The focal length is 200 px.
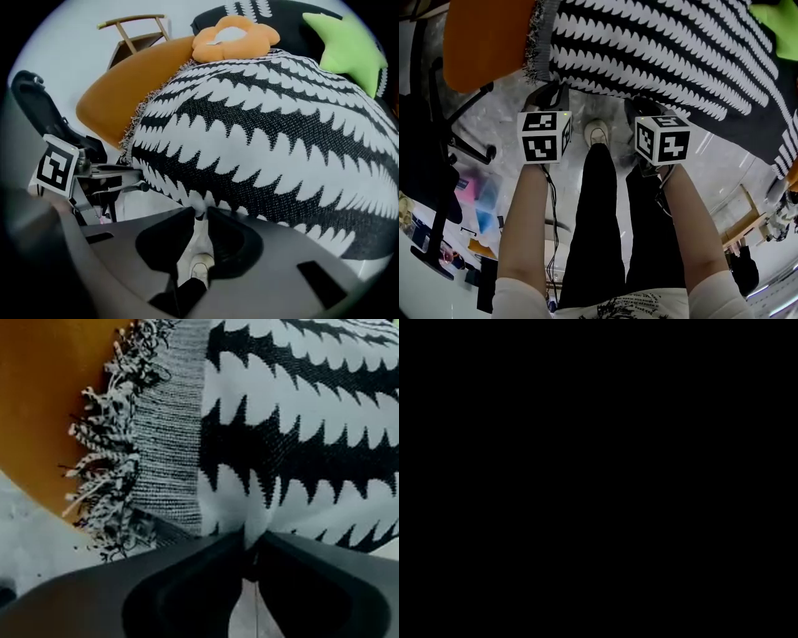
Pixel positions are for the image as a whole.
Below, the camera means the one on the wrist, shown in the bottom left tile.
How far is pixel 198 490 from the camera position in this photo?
0.11 metres

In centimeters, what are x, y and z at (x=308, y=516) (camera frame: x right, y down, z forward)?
(6.0, 2.4, 10.7)

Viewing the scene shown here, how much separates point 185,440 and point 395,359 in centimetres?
18.4

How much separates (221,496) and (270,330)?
4.58 inches

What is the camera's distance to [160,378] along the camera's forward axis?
110 mm

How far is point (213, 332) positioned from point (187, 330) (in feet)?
0.06

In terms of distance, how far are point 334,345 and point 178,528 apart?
0.17m

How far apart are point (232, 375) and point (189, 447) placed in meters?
0.05

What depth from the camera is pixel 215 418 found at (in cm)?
10.4

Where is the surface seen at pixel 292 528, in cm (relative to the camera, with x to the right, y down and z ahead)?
(5.0, 3.0, 10.9)

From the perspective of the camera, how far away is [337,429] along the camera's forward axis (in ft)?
0.34

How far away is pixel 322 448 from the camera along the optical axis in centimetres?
10.4

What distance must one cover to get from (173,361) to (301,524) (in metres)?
0.12

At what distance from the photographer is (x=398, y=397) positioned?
98 millimetres

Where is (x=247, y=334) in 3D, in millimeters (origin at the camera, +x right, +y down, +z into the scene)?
(28, -93, 110)

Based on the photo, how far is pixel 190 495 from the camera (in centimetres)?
10.7

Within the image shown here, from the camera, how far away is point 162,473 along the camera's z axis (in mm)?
108

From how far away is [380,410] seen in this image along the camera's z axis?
4.03 inches
